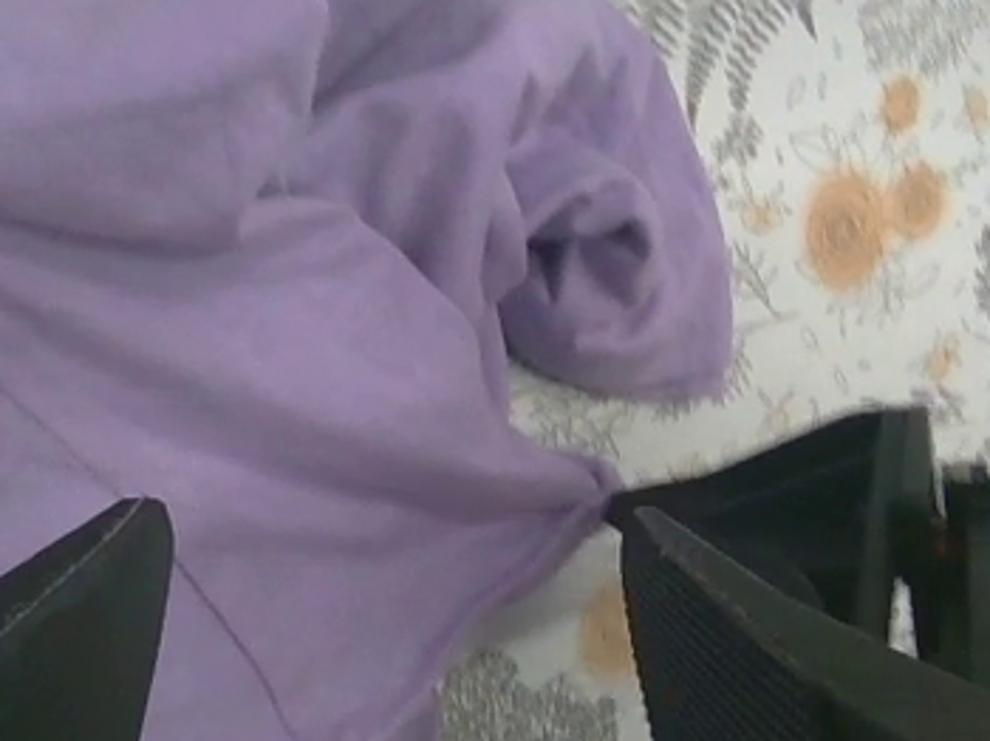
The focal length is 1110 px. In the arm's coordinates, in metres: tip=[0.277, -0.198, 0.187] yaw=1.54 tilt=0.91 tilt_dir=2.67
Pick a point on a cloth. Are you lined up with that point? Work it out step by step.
Cloth: at (188, 210)
Where the gripper would land, going straight down: (145, 435)
Gap right in the picture ≈ 0.003 m
Gap up in the picture ≈ 0.049 m
Picture right, in the arm's axes = (cos(yaw), sin(yaw)) = (cos(1.54), sin(1.54)) = (0.031, 1.000)
Picture up, in the arm's axes = (-sin(yaw), cos(yaw)) = (-1.000, 0.031)
Move = gap right × picture right + gap up × picture up = 0.003 × (0.031, 1.000) + 0.049 × (-1.000, 0.031) = (-0.049, 0.005) m
New position = tip + move = (0.277, -0.198) + (-0.049, 0.005) = (0.228, -0.193) m
Distance to move = √((-0.049)² + 0.005²) = 0.049 m
Lined up (within 0.02 m)? 0.049 ≥ 0.02, so no
